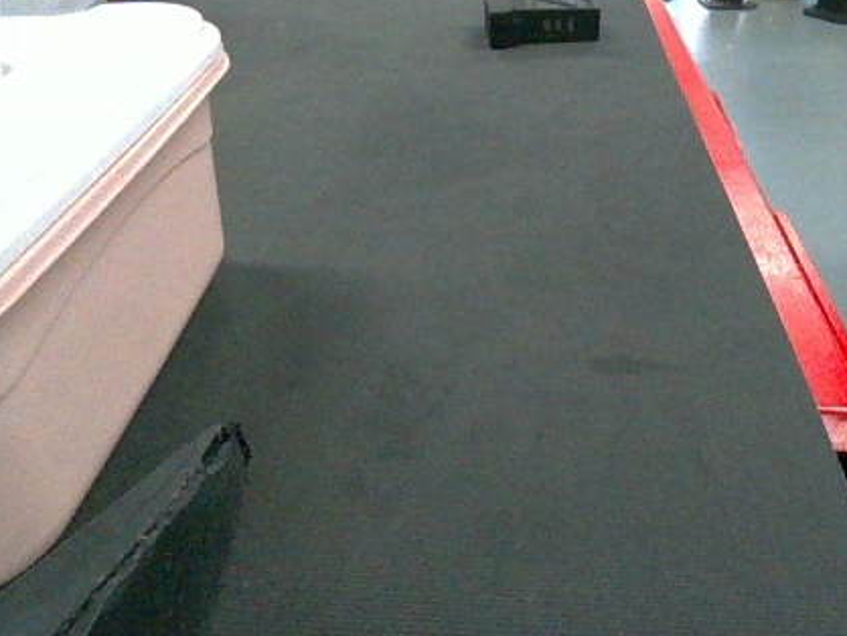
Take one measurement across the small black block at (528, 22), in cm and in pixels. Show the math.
True span ≈ 14.2 cm
Edges: (485, 22), (600, 22)
Span in pixels = 600 - 485 = 115 px
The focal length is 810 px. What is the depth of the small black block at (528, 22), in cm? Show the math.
Depth = focal length * true span / span in pixels = 810 * 14.2 / 115 = 100.0 cm
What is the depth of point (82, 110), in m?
0.339
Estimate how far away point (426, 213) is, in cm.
60.7
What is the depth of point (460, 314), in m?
0.490
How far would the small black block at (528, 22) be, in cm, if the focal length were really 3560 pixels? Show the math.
Depth = focal length * true span / span in pixels = 3560 * 14.2 / 115 = 439.6 cm
